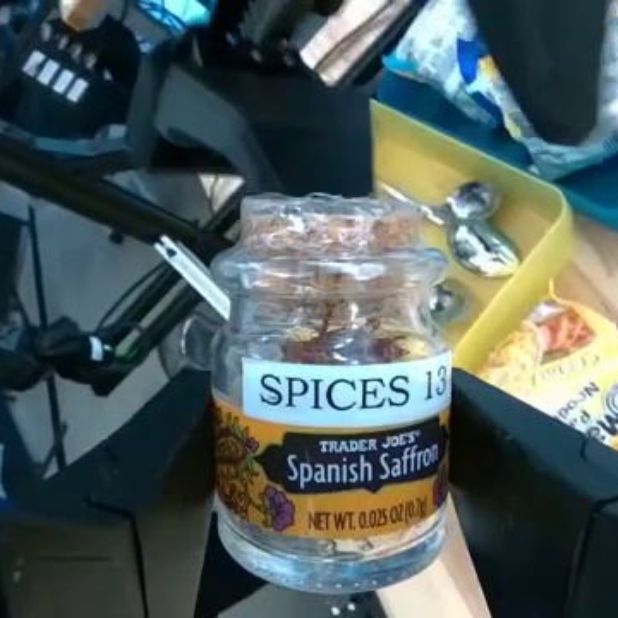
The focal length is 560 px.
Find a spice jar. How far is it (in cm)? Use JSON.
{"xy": [330, 368], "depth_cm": 7.6}
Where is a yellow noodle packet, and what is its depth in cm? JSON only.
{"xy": [567, 363], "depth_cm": 36.2}
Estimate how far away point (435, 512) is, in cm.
8.6
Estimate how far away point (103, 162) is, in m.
0.51
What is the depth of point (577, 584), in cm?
6.8
